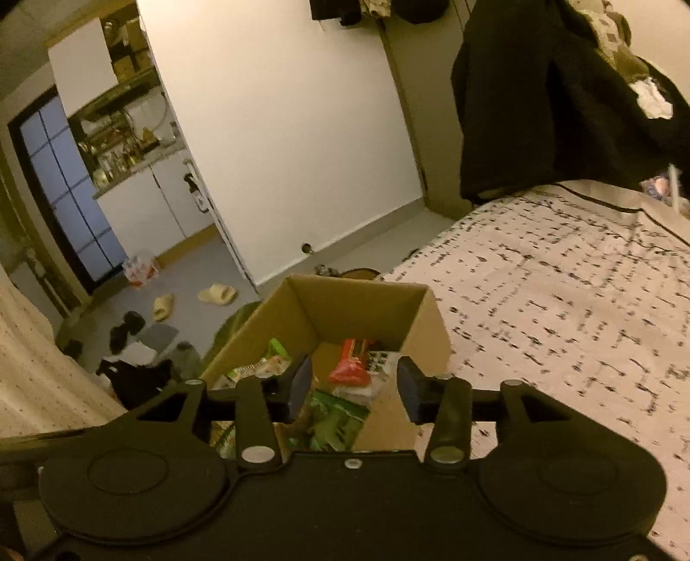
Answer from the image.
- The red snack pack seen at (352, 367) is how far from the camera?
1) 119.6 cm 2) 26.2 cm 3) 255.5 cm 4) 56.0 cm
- 2) 26.2 cm
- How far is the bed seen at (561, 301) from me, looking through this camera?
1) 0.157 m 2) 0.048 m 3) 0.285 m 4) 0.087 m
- 3) 0.285 m
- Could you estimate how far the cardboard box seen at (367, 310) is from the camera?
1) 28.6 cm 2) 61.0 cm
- 1) 28.6 cm
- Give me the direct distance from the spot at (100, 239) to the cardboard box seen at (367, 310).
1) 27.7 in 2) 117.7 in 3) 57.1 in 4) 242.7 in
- 2) 117.7 in
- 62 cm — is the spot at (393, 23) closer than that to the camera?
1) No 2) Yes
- 1) No
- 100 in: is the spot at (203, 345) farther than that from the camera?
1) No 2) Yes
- 1) No
